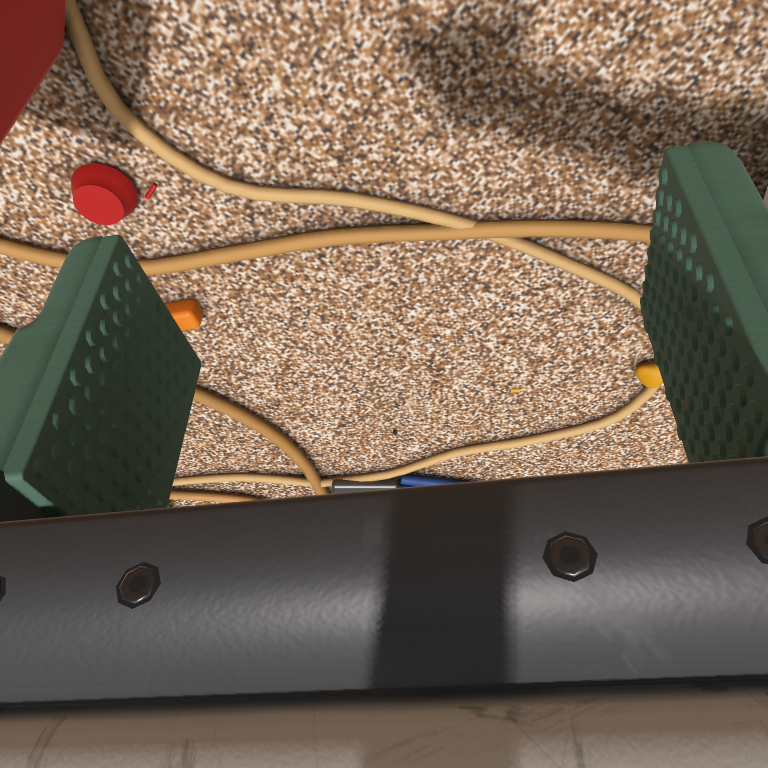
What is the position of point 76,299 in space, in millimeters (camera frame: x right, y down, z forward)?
(-52, -14, 112)

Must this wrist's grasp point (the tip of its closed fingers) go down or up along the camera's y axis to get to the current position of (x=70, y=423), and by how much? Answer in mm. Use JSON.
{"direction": "down", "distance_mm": 28}

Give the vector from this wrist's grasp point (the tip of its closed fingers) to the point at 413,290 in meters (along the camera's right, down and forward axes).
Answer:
(0.039, -0.107, 0.789)

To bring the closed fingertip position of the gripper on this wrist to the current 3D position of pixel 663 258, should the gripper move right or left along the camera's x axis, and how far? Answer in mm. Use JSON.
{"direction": "right", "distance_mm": 46}

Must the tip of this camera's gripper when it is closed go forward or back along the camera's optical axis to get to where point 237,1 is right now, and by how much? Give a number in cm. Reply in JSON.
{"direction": "forward", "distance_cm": 49.8}

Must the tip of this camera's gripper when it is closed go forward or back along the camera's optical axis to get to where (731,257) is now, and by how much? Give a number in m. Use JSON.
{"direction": "back", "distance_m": 0.040}

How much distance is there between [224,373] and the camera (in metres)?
1.065

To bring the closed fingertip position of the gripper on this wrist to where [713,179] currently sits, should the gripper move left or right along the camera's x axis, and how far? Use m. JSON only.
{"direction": "right", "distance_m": 0.047}

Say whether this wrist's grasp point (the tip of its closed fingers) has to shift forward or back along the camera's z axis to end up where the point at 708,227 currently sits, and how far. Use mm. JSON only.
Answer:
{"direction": "back", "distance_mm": 35}

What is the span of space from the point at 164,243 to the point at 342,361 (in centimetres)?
31.9

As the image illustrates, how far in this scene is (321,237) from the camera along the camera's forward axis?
2.703 ft

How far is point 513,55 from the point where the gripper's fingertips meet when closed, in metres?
0.630

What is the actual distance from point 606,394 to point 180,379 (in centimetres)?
104.4

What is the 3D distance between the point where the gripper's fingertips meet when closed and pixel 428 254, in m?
0.755

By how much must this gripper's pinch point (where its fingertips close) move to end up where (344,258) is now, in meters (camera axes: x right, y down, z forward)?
(-0.054, -0.143, 0.745)

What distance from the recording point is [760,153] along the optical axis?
74.8 cm

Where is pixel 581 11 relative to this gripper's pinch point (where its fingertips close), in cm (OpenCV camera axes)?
(18.5, -33.2, 50.2)

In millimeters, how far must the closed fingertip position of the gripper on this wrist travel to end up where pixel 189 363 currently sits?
50

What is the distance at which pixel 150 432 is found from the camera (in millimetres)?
124

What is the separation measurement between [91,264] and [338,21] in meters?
0.618
